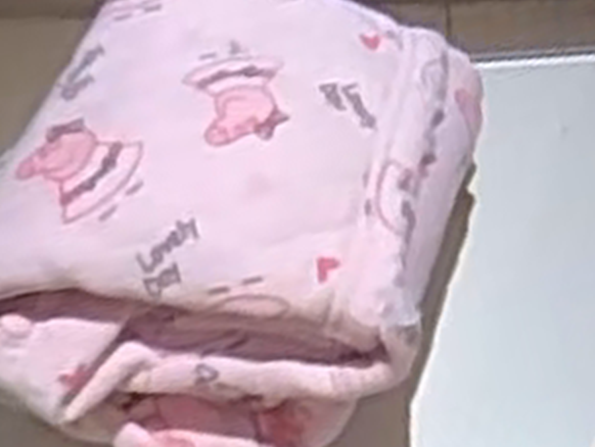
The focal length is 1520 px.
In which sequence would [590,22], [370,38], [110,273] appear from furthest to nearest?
[590,22]
[370,38]
[110,273]

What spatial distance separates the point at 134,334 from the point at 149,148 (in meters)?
0.067

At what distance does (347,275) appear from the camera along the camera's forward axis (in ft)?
1.700

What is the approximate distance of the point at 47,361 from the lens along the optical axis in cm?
54.2

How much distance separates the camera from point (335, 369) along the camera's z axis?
0.540m

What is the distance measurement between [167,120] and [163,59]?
37mm

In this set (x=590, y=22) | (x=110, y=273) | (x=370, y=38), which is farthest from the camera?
(x=590, y=22)

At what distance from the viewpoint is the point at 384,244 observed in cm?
52.8

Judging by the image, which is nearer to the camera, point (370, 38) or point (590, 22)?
point (370, 38)

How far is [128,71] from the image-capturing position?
56.3 cm

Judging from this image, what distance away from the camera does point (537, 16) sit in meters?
1.450

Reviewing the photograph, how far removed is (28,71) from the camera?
148.5 centimetres

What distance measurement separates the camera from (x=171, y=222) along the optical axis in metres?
0.523

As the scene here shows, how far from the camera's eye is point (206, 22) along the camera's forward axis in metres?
0.583

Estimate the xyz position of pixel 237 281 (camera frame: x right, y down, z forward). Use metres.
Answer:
(-0.020, 0.020, 0.518)

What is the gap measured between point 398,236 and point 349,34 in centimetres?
9.9

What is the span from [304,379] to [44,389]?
0.091 meters

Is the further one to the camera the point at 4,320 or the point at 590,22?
the point at 590,22

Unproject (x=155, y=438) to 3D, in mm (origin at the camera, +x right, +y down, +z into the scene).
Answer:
(-52, 79, 571)

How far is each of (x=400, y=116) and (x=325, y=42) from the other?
0.045 m

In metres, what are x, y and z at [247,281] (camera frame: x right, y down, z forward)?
(-0.017, 0.019, 0.517)

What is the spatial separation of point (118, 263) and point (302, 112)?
89 mm
